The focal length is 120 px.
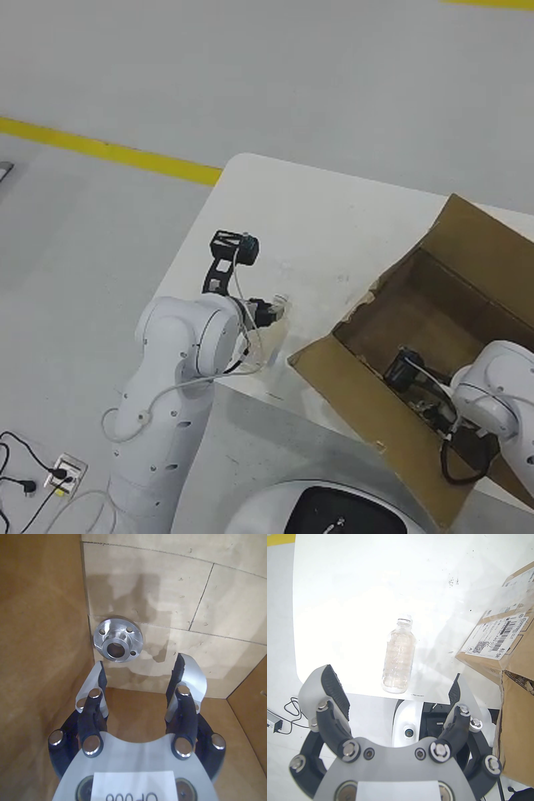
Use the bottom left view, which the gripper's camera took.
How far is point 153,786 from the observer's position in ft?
0.161

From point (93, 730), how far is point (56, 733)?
28mm

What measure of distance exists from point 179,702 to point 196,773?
38 mm

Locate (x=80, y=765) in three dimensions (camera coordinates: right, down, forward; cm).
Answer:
(-2.5, 4.5, 5.6)

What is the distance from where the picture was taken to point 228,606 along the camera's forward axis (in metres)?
0.132

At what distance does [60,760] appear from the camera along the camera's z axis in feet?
0.220

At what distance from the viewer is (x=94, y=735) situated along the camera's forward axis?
6.3 cm

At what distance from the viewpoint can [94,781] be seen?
5.1 centimetres

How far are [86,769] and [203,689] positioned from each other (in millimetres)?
89

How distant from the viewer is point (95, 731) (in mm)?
68

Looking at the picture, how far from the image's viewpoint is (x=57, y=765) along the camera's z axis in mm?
66

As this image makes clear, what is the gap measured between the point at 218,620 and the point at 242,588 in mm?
42

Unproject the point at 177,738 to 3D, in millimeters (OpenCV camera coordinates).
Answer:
(22, 36, 60)

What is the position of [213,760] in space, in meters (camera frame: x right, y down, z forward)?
(0.043, 0.051, 0.061)

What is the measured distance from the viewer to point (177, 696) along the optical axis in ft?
0.274

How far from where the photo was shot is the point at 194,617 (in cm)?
14.5

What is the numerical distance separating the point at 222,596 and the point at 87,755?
7.40 inches
